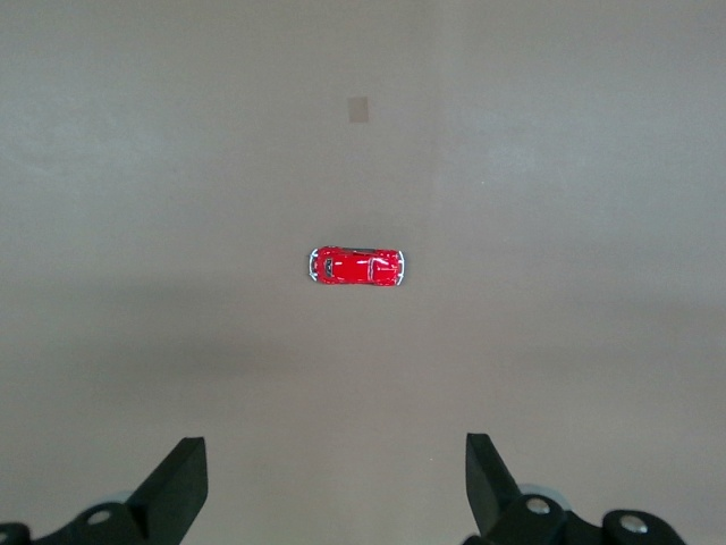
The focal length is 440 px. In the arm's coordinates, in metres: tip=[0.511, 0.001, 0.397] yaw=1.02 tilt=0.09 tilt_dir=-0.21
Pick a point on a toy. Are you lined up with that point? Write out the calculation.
Toy: at (356, 267)
Where the gripper would land: (348, 275)
Gap right in the image ≈ 0.011 m
Gap up in the image ≈ 0.009 m
Image right, in the arm's axes = (cos(yaw), sin(yaw)) = (cos(1.02), sin(1.02)) = (0.523, 0.852)
Image up, in the arm's axes = (-sin(yaw), cos(yaw)) = (-0.852, 0.523)
Move = gap right * image right + gap up * image up = 0.011 * (0.523, 0.852) + 0.009 * (-0.852, 0.523) = (-0.002, 0.014) m
Target = tip + move = (0.511, 0.001) + (-0.002, 0.014) = (0.509, 0.015) m
Length of the move = sqrt((-0.002)^2 + 0.014^2) = 0.014 m
Lined up (within 0.02 m)? 0.014 < 0.02, so yes
